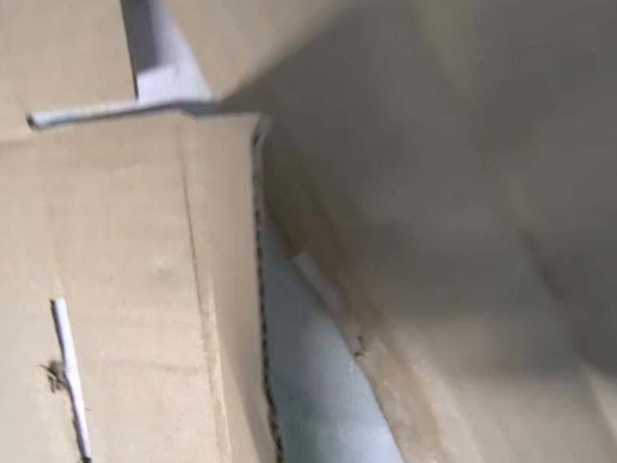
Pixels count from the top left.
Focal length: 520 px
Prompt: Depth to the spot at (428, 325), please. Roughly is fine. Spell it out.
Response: Thirteen centimetres

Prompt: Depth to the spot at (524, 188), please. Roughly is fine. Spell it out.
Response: Twelve centimetres

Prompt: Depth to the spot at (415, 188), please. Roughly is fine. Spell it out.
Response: Twelve centimetres

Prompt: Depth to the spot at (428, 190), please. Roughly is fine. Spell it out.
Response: Twelve centimetres

